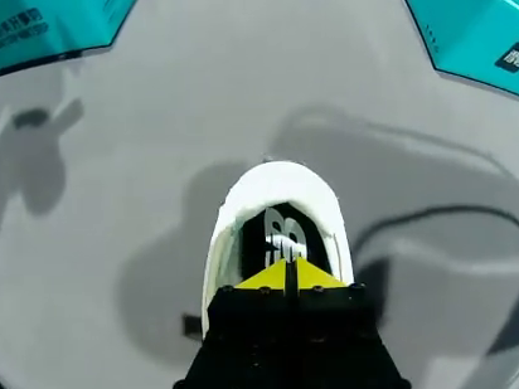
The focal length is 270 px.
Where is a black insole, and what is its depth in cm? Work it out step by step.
Pixel: (281, 232)
Endpoints: (240, 242), (321, 236)
Size in the image = √((321 − 240)² + (242 − 236)²) = 81 px
Real size ≈ 3.9 cm
Distance = focal length × real size / size in the image = 270 × 3.9 / 81 = 13.0 cm
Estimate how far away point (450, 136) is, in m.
0.265
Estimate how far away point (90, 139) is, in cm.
21.2
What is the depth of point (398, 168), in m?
0.243
